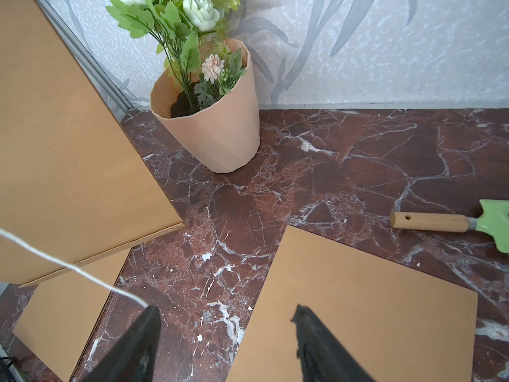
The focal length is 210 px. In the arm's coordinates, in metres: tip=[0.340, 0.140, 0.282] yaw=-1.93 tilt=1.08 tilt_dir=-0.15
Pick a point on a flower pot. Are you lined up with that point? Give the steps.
Flower pot: pixel (218, 133)
Spot straight below the gripper: (294, 335)
Gap right in the image: about -0.070 m
Gap up in the image: about 0.274 m
Image right, in the arm's axes = (cos(yaw), sin(yaw)) = (cos(-1.93), sin(-1.93)) = (-0.352, -0.936)
Image up, in the arm's axes = (-sin(yaw), cos(yaw)) = (0.936, -0.352)
Move = gap right * image right + gap up * image up = -0.070 * (-0.352, -0.936) + 0.274 * (0.936, -0.352) = (0.281, -0.031) m
Target = tip + move = (0.340, 0.140) + (0.281, -0.031) = (0.621, 0.109) m
Length of the move = sqrt(0.281^2 + (-0.031)^2) = 0.283 m
Lined up (within 0.02 m)? 0.283 >= 0.02, so no
